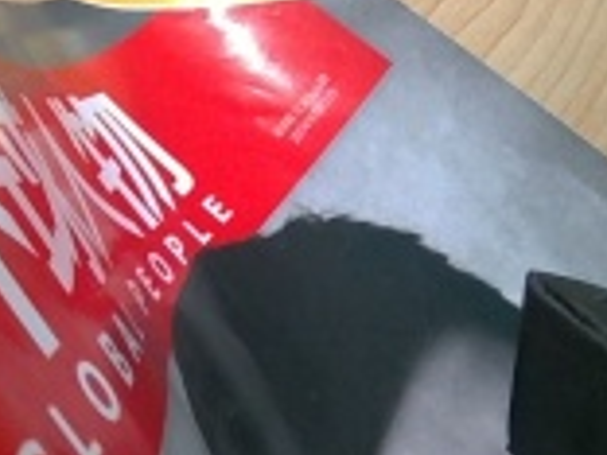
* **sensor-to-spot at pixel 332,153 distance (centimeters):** 18.7
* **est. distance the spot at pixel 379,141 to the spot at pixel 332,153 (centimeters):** 1.3
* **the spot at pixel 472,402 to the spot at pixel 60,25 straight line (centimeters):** 11.7
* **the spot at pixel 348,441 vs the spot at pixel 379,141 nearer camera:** spot at pixel 348,441
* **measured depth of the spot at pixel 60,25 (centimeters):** 18.3
